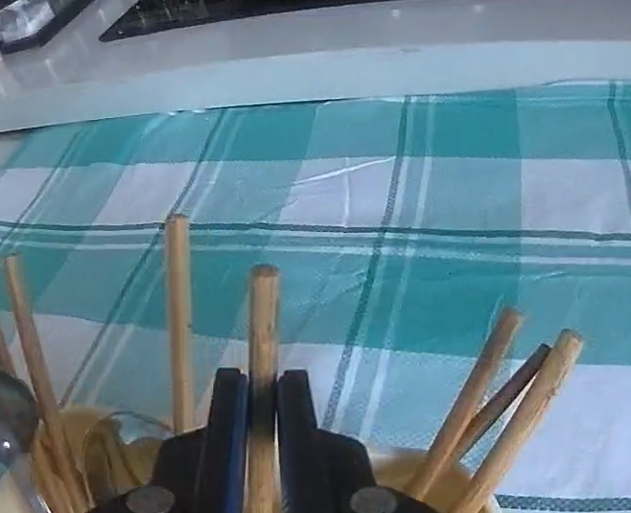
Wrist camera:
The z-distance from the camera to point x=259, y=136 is 19.6in.
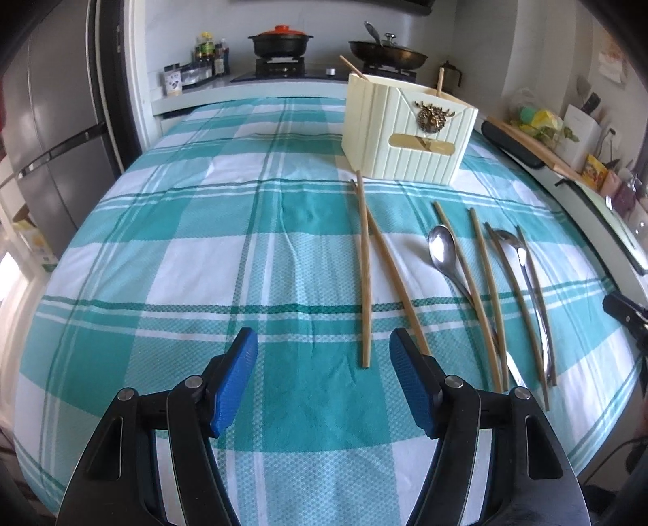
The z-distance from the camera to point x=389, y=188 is 11.2in.
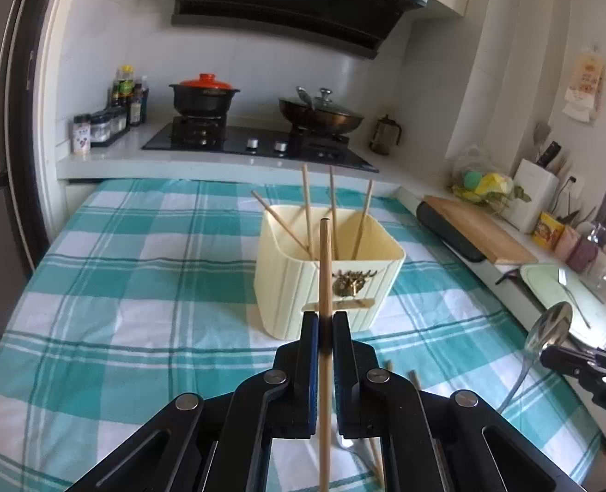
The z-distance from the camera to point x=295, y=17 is 33.1in.
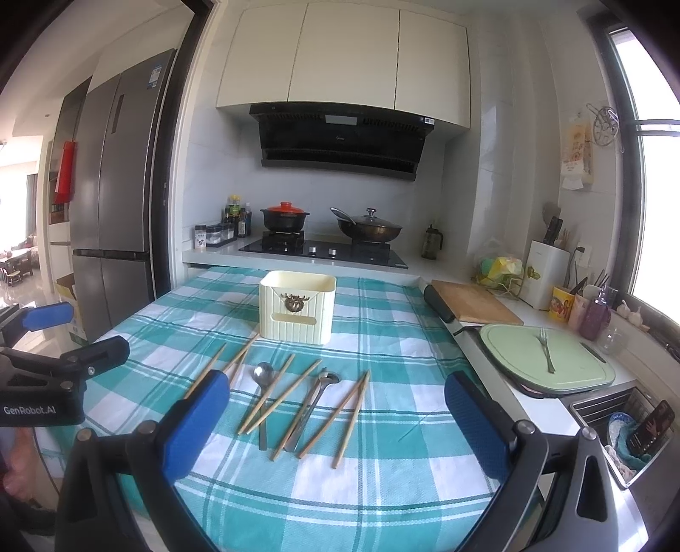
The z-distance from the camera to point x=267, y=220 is 47.5in.
